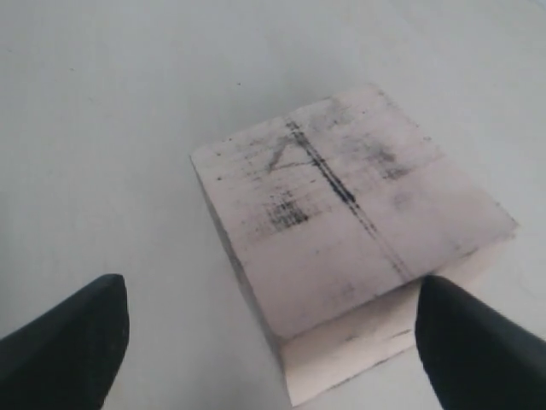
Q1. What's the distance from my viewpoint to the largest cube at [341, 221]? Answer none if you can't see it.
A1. Approximately 12 cm.

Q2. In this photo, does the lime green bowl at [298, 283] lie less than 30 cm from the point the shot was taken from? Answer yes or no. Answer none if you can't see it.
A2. none

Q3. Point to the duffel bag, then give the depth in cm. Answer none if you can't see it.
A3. none

